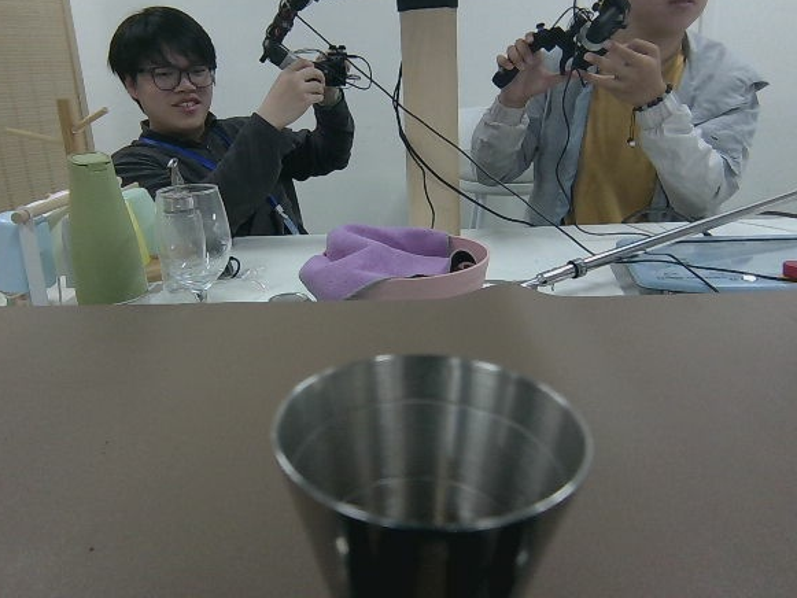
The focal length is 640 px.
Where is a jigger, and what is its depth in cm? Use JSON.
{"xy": [432, 468], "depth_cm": 22.7}
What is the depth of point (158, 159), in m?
1.171
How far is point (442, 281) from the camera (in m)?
0.638
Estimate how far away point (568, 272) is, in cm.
85.0
